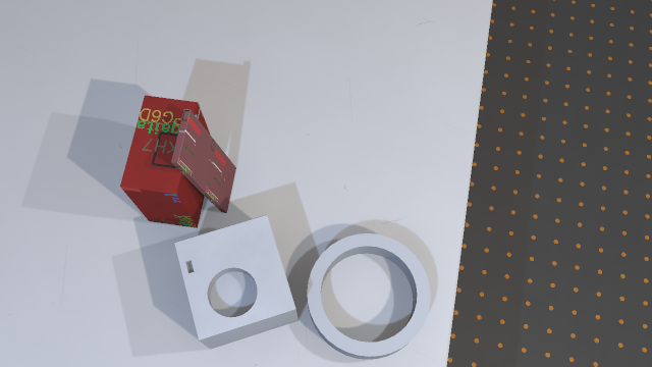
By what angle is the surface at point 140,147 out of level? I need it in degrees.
0 degrees.
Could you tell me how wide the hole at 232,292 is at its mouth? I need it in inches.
1.4 inches.
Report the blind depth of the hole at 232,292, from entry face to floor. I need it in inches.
0.5 inches.
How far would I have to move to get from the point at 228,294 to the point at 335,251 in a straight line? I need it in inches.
3.6 inches.
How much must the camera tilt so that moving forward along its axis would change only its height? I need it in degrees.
20 degrees.
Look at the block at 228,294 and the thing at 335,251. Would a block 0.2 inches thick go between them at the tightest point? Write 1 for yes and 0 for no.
1
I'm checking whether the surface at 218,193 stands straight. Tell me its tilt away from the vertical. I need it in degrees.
11 degrees.
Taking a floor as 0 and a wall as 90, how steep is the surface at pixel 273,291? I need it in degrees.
0 degrees.
